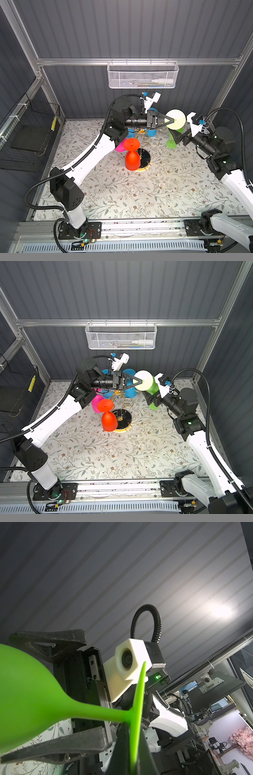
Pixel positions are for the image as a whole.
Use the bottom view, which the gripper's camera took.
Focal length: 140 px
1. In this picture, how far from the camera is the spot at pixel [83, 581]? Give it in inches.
Approx. 20.0 in
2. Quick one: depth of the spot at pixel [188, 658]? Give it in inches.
Approx. 27.5 in
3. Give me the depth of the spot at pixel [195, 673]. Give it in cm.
Approx. 71.6 cm
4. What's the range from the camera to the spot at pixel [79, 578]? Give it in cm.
Approx. 50.3 cm
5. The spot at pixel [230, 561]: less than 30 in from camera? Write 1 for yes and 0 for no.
1
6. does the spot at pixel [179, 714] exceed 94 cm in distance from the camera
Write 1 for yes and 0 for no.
0
